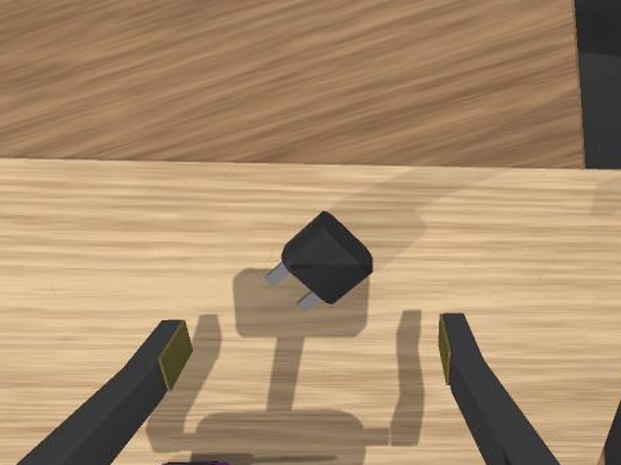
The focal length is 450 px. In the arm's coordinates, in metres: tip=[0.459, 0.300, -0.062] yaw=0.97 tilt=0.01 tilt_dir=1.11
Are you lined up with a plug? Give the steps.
Plug: at (323, 261)
Going straight down, the gripper lands at: (321, 284)
Gap right in the image: about 0.002 m
Gap up in the image: about 0.013 m
Image right, in the arm's axes = (cos(yaw), sin(yaw)) = (cos(0.97), sin(0.97)) = (0.565, 0.825)
Image up, in the arm's axes = (-sin(yaw), cos(yaw)) = (-0.825, 0.565)
Move = gap right * image right + gap up * image up = 0.002 * (0.565, 0.825) + 0.013 * (-0.825, 0.565) = (-0.010, 0.009) m
Target = tip + move = (0.459, 0.300) + (-0.010, 0.009) = (0.449, 0.309) m
Length of the move = sqrt((-0.010)^2 + 0.009^2) = 0.013 m
Lined up (within 0.02 m)? 0.013 < 0.02, so yes
